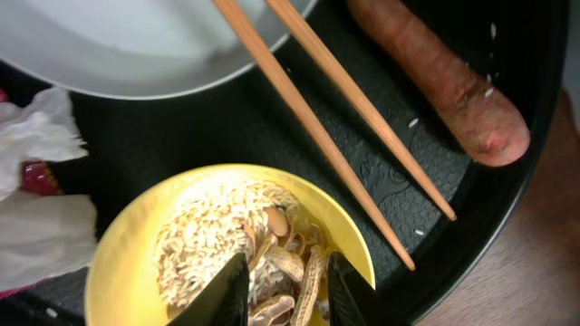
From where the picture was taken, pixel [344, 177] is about 14.8 cm away.
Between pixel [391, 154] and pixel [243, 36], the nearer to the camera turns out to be pixel [243, 36].
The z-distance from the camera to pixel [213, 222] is 15.1 cm.
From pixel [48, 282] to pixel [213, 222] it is 9.9 cm.
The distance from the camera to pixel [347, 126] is 16.2 cm.
